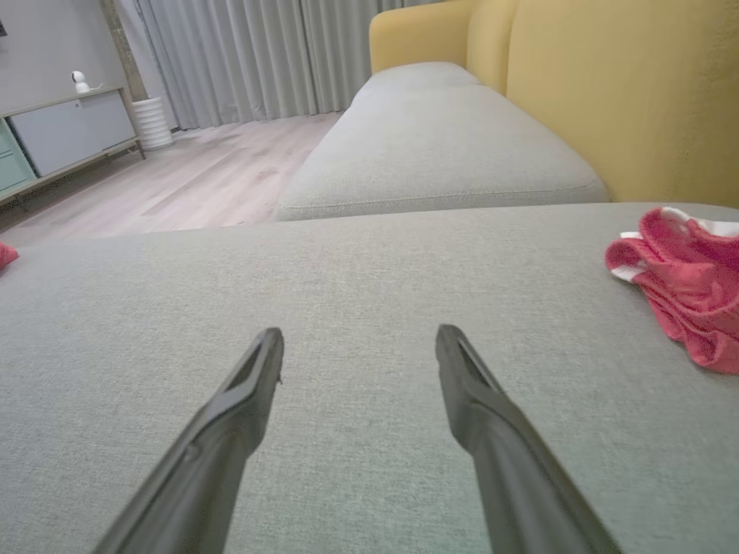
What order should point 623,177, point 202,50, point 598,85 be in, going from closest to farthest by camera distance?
point 623,177 → point 598,85 → point 202,50

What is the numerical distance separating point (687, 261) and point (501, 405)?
0.237 m

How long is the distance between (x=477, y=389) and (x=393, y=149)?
0.702m

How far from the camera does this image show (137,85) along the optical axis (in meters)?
2.993

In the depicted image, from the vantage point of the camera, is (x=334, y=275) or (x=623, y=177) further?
(x=623, y=177)

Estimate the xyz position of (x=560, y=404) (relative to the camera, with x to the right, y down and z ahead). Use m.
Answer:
(0.102, 0.068, 0.201)

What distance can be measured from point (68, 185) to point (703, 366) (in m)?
3.232

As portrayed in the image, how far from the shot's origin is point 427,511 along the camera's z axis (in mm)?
164

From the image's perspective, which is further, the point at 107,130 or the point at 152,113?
the point at 152,113

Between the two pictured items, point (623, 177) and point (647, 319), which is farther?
point (623, 177)

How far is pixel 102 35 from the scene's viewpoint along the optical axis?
2.865 m

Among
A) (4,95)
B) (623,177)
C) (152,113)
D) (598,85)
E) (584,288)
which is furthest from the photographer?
(152,113)

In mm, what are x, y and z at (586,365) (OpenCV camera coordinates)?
(126, 52, 221)

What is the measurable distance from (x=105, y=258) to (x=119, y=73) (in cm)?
348.7

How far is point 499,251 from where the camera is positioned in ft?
1.117

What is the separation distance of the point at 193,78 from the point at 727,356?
4.293 metres

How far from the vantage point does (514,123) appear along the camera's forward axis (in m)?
0.846

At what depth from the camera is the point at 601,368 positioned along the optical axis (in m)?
0.218

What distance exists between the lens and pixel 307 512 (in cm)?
16.7

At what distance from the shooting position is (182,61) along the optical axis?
3521 millimetres

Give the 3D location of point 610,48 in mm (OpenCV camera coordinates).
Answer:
(394, -374, 650)

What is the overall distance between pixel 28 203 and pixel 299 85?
2345 mm

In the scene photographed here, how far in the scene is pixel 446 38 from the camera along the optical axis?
8.071ft
